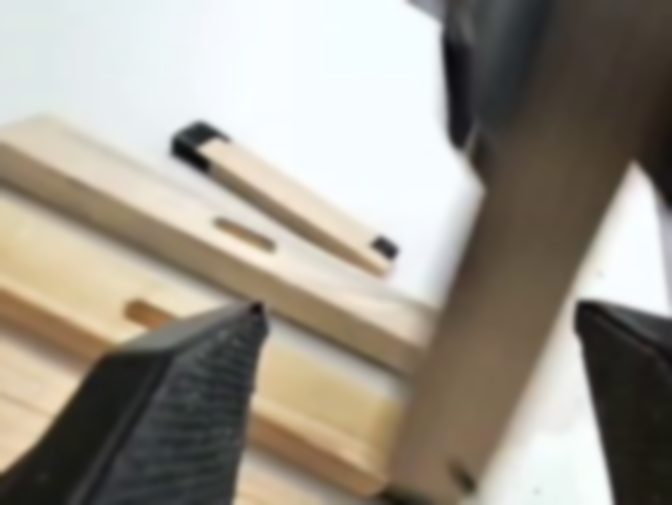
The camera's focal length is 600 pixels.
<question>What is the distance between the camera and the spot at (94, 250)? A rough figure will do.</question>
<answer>I'd say 24 centimetres.</answer>
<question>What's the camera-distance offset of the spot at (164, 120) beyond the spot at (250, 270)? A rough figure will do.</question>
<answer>That's about 9 centimetres.</answer>
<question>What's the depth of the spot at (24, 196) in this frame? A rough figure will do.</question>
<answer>About 27 centimetres.</answer>
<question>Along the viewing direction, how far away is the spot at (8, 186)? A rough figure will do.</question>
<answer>27 centimetres.</answer>
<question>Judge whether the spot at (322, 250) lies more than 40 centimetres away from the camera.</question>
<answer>No.</answer>
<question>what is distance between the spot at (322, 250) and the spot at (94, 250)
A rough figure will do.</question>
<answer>It's about 10 centimetres.</answer>
